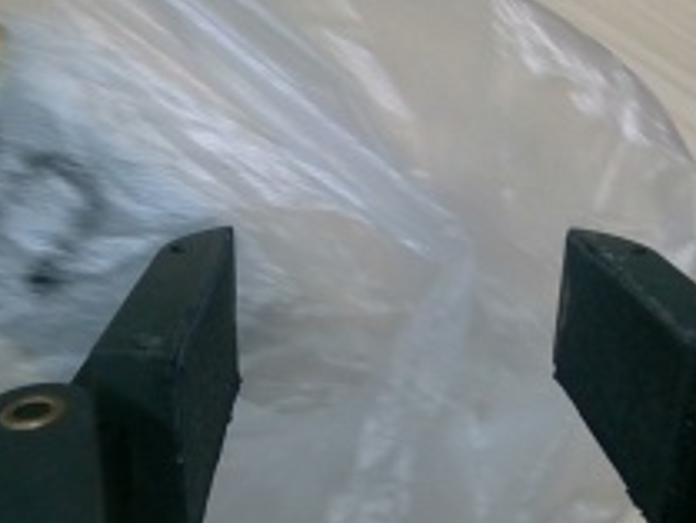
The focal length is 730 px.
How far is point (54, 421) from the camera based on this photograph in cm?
6.7

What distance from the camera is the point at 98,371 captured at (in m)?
0.07

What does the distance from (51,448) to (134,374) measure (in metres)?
0.01

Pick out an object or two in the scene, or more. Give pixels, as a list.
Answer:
- bag [414,341]

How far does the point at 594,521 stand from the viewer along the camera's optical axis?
0.20 meters

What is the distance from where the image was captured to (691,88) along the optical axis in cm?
26.1

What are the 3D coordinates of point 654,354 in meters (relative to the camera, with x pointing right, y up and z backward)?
(0.033, -0.010, -0.080)

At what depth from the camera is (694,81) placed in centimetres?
26.3

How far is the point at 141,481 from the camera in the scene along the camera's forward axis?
7.4cm

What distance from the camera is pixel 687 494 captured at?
76mm

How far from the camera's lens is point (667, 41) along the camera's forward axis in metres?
0.27

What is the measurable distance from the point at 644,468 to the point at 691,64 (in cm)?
22.7

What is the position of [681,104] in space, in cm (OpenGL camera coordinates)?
(11.9, 5.6, -25.8)
